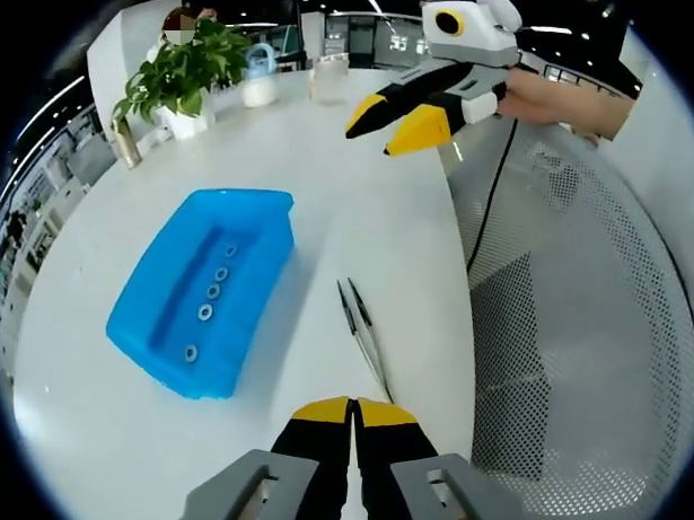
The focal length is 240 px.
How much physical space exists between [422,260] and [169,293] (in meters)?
0.25

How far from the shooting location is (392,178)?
0.30 metres

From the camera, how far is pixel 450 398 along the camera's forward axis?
139mm

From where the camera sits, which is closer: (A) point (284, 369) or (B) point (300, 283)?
(A) point (284, 369)

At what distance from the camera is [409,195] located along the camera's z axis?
276 mm

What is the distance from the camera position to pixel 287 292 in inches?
7.70

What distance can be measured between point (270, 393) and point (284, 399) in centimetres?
1.2

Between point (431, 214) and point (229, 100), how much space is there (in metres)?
0.95

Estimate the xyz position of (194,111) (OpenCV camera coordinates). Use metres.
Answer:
(-0.360, -0.362, 0.395)

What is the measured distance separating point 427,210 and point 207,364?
25.7 centimetres

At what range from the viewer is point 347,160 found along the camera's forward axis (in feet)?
1.07

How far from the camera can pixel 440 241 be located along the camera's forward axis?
0.23 meters

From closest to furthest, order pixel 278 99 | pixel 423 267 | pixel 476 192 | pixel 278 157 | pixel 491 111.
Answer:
pixel 491 111, pixel 423 267, pixel 476 192, pixel 278 157, pixel 278 99

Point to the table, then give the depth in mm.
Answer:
(353, 192), 278 mm

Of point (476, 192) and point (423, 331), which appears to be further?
point (476, 192)

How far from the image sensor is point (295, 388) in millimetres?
148

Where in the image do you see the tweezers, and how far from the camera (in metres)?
(370, 351), 0.165 metres

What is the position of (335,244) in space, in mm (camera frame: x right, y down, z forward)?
(-11, -15, 227)

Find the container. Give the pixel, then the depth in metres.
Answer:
(208, 294), 0.190 metres

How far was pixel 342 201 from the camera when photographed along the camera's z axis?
0.877ft
